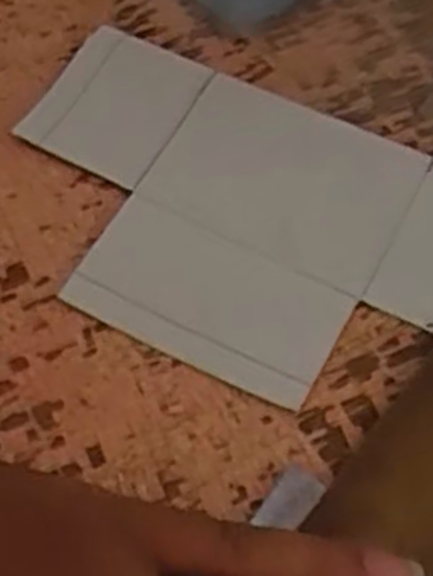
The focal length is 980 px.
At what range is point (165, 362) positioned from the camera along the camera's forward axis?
0.280 metres

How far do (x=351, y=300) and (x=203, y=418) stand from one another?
60 mm

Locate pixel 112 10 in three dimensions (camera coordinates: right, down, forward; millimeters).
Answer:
(-38, -101, 359)

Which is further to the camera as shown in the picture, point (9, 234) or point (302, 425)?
point (9, 234)

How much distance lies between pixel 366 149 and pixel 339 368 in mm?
80

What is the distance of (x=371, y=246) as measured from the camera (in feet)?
0.994

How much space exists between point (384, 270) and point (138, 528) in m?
0.118

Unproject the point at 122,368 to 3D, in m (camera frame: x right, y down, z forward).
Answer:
(-0.027, 0.023, 0.279)

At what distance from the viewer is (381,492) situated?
0.827 ft

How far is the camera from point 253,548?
0.754 feet

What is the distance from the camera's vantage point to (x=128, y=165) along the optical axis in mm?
316

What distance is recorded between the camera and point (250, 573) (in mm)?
228

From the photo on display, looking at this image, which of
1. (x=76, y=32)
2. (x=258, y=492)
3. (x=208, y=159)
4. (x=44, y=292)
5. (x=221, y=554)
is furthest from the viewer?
(x=76, y=32)

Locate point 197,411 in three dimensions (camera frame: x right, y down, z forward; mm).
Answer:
(-5, 35, 271)

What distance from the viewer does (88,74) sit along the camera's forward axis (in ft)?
1.105

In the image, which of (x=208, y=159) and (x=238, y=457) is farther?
(x=208, y=159)

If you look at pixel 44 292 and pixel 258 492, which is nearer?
pixel 258 492

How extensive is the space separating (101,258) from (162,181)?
3.5 cm

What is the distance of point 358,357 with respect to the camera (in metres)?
0.286

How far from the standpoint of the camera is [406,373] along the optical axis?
0.284 meters

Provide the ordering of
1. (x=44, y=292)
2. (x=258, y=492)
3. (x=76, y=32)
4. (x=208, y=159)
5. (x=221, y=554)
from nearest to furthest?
(x=221, y=554) → (x=258, y=492) → (x=44, y=292) → (x=208, y=159) → (x=76, y=32)

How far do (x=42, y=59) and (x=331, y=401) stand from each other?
0.529 feet

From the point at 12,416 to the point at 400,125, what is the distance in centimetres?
16.7
